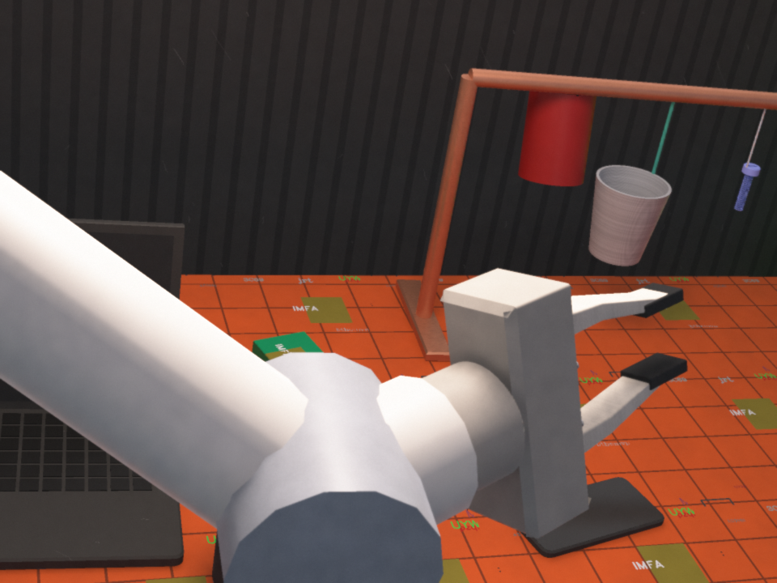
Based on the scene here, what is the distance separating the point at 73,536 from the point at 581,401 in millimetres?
568

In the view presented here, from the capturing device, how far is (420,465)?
1.975 ft

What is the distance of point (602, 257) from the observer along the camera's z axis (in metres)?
1.402

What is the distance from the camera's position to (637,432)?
1.327 meters

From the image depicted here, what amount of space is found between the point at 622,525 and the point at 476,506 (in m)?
0.508

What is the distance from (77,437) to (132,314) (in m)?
0.628

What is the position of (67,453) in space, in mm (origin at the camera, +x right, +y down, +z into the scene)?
(-285, 143, 1135)

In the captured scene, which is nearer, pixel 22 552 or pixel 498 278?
pixel 498 278

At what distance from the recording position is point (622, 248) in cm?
138.7

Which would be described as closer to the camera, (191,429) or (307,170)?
(191,429)

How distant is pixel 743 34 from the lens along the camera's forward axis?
1.866 m

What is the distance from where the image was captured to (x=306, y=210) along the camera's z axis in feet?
5.989

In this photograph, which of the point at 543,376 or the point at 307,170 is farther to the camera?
the point at 307,170

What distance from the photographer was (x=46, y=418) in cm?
117.4

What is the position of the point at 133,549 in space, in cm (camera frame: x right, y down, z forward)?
(-20.8, 21.0, 104.3)

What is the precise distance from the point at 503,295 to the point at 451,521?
0.540 m

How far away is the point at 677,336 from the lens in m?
1.519
